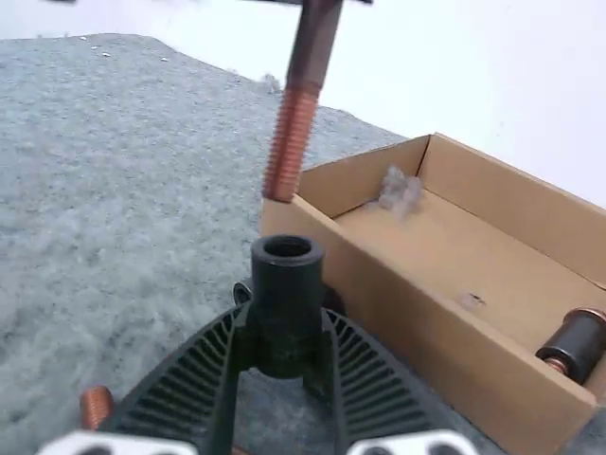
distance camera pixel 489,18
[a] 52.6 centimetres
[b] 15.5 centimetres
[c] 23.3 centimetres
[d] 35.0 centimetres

[d]

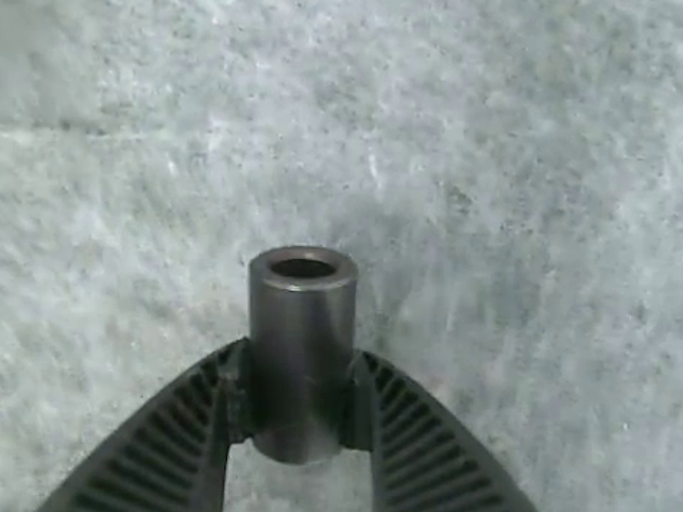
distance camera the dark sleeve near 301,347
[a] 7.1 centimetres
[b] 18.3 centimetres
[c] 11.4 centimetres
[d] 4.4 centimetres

[c]

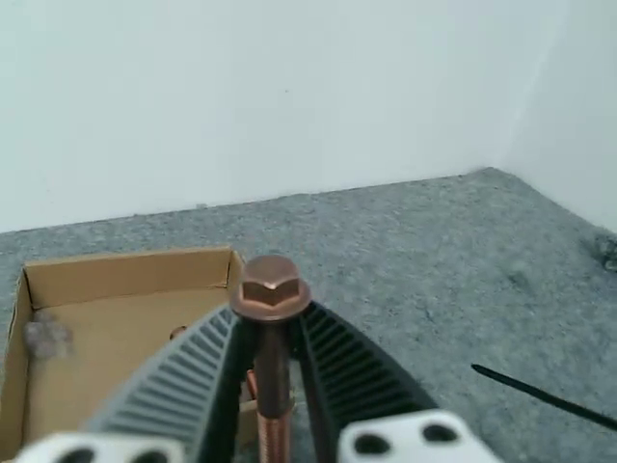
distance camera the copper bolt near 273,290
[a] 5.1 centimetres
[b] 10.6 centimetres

[b]

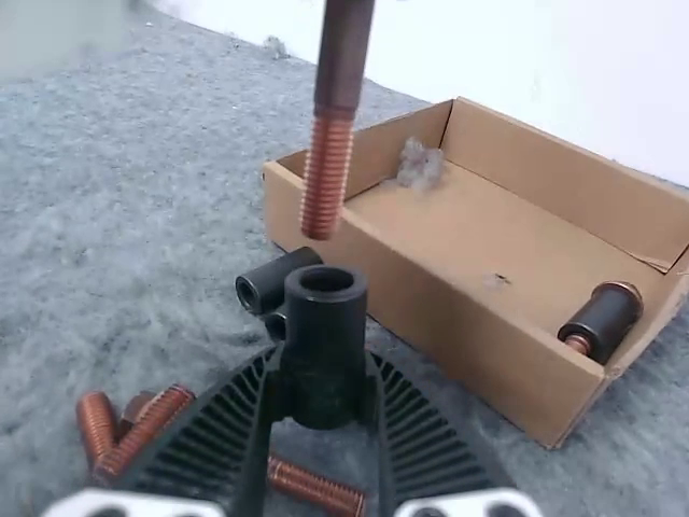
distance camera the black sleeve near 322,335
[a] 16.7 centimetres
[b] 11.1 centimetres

[b]

